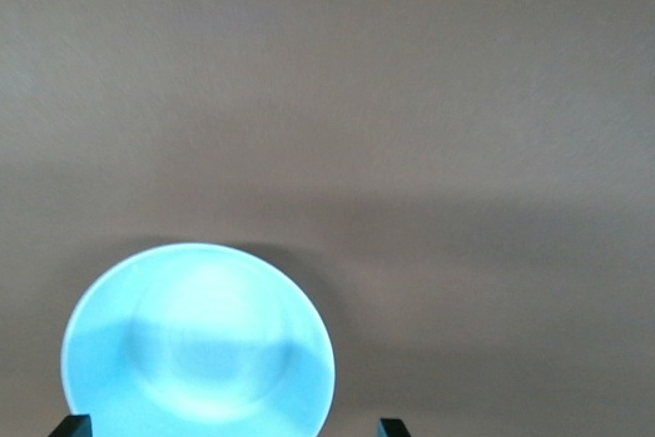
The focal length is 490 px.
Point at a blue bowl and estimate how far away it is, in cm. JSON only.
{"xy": [199, 363], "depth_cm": 25.6}
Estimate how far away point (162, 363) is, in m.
0.255
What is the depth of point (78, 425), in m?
0.140
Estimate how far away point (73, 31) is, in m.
0.224
